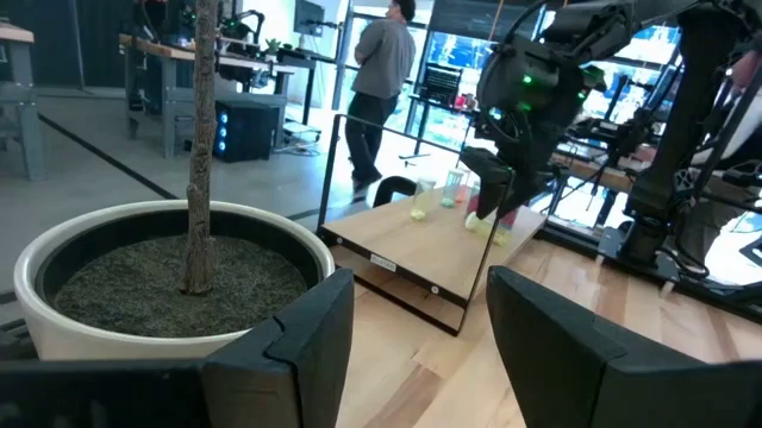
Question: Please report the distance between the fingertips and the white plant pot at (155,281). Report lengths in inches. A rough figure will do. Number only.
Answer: 6

